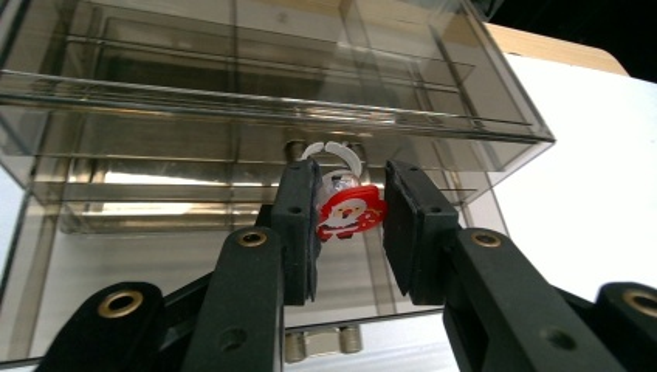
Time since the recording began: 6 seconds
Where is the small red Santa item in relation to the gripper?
Between the gripper's two black jaws
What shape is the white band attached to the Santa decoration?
An open ring with a gap
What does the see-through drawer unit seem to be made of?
It seems to be made of clear, slightly tinted plastic.
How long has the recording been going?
6 seconds
Is the spot at pixel x=321, y=129 or is the clasped Santa charm at x=350, y=213 the farther one from the camera? Tell me briefly.
The spot at pixel x=321, y=129.
In this picture, how far from the camera is the spot at pixel x=208, y=216? Use meters. Answer in a sentence.
It's 0.199 meters away.
